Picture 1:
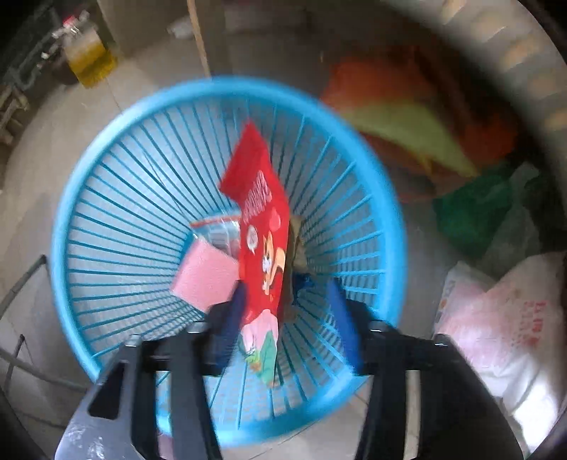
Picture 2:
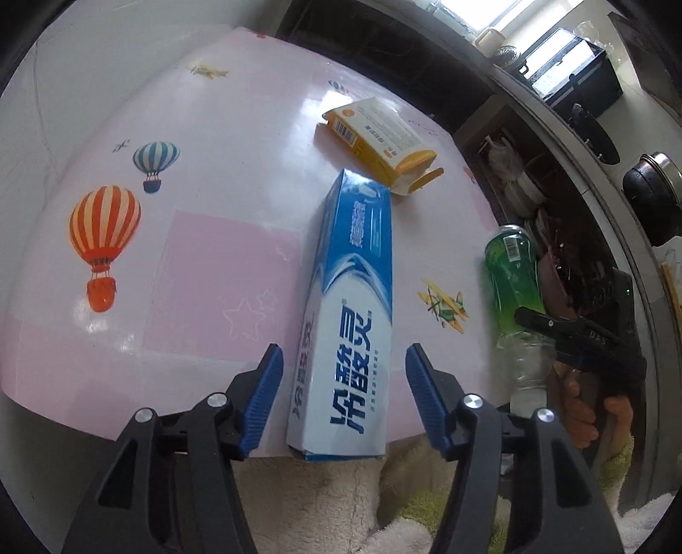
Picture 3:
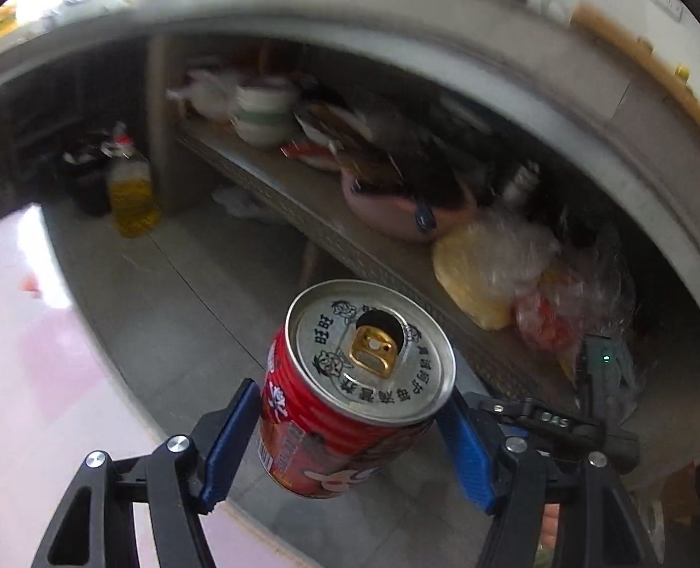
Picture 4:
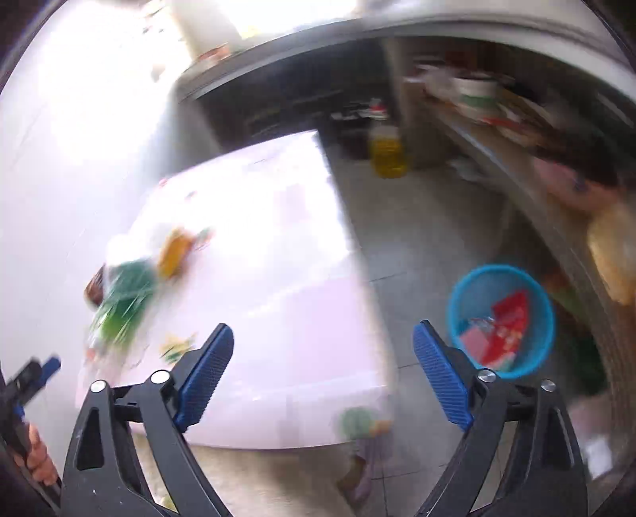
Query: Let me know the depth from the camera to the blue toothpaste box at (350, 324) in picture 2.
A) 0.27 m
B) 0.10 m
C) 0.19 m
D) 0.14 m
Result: D
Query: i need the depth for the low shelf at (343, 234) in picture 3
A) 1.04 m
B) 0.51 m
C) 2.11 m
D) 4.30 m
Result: B
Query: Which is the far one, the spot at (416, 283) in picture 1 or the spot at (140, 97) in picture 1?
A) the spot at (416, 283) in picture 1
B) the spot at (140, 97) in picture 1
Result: B
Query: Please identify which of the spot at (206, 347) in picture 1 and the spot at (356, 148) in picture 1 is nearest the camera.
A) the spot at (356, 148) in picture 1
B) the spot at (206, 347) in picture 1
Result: B
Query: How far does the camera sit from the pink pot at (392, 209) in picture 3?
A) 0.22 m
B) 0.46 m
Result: B
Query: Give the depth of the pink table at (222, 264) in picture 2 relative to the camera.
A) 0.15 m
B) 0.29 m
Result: A
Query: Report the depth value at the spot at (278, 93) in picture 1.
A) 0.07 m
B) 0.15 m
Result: B
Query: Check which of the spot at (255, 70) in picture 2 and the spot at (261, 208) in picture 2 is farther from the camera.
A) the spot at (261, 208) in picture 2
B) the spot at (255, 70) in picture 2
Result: B
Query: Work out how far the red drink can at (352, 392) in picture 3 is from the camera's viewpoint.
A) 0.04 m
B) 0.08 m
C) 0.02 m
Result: B
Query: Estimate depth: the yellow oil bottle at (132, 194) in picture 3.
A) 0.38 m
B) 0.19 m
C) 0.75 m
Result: C
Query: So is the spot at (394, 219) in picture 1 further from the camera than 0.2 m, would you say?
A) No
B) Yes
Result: A
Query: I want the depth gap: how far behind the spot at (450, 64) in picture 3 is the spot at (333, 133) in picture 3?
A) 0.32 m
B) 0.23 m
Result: B
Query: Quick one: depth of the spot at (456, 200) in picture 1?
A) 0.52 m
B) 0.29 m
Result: B
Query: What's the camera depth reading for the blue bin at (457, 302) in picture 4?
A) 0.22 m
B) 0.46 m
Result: B
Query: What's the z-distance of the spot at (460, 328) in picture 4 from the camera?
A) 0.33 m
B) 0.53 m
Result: B
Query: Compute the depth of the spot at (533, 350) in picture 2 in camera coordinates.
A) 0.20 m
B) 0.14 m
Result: A
